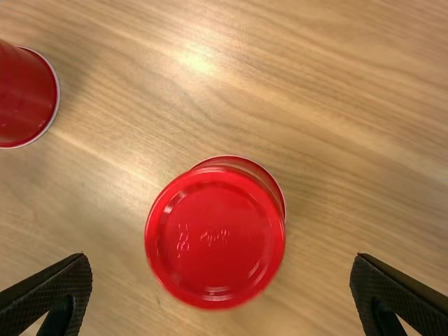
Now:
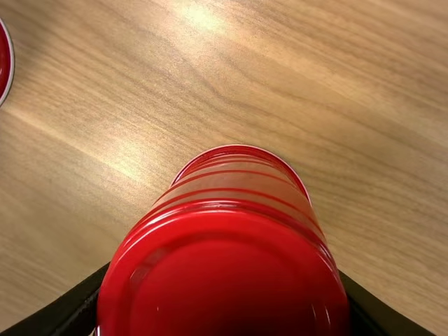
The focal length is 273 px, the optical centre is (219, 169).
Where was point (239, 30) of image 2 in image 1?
[224, 72]
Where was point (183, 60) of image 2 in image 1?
[184, 94]
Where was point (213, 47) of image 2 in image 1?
[205, 84]
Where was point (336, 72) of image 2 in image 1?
[295, 100]
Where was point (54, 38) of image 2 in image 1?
[90, 80]
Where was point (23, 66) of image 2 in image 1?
[66, 100]
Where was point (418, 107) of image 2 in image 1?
[356, 124]
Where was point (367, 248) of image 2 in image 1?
[325, 231]
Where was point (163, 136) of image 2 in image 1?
[169, 149]
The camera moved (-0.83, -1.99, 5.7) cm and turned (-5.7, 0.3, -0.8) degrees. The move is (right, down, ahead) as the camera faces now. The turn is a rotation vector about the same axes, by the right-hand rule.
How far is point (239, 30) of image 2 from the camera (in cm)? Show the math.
Match in image 1: (224, 72)
Lens distortion: small
Corrected for the turn = (224, 72) rotated by (5.7, -0.3, 0.8) degrees = (224, 40)
Disparity in x = 224 - 239 = -15 px
Pixels from centre = 224 - 219 = 5 px
Depth = (focal length * move right - pixels from centre * move ahead) / disparity = (273 * (-0.83) - 5 * 5.7) / (-15) = (-226.59 - 28.5) / (-15) = -255.09 / (-15) = 17.0 cm
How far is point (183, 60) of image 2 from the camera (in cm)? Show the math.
Match in image 1: (184, 94)
Lens distortion: small
Corrected for the turn = (184, 94) rotated by (5.7, -0.3, 0.8) degrees = (183, 63)
Disparity in y = 63 - 60 = 3 px, too small to triangulate
Estimated depth ~ 17.2 cm
